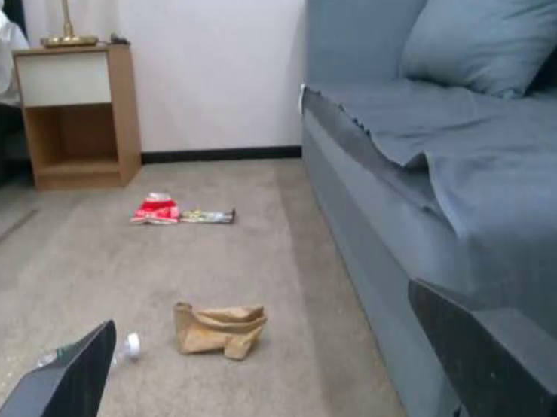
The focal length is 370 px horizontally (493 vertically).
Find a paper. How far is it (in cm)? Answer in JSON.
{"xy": [218, 330], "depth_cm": 72.0}
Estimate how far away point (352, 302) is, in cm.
84.0
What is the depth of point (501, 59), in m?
0.960
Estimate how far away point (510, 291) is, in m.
0.369
